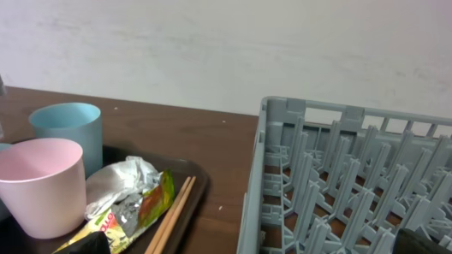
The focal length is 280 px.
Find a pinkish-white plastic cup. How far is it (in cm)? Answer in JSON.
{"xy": [27, 161], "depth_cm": 28.2}
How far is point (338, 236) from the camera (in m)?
0.321
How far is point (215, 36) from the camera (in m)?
0.538
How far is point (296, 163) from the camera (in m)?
0.396
